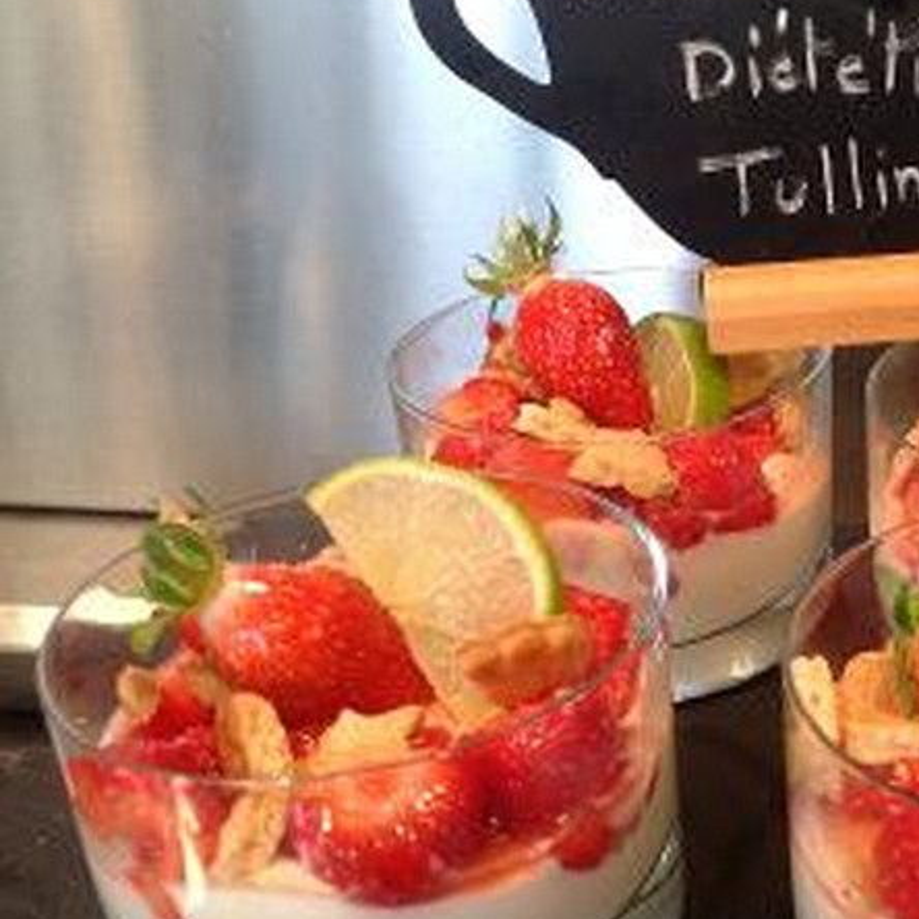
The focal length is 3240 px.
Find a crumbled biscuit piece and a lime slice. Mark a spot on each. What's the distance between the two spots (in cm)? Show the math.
Crumbled biscuit piece: at (255, 806), depth ≈ 42.2 cm
Lime slice: at (439, 557), depth ≈ 46.8 cm
Offset in the image plane ≈ 3.7 cm
Depth offset = 46.8 - 42.2 = 4.6 cm
Total distance = √(offset in the image plane² + depth offset²) = √(3.7² + 4.6²) = 5.9 cm
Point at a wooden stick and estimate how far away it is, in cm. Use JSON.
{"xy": [855, 299], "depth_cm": 51.8}
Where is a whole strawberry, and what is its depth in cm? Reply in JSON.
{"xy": [276, 630], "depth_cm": 44.3}
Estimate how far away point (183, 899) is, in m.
0.431
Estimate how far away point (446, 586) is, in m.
0.465
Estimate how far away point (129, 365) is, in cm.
63.1
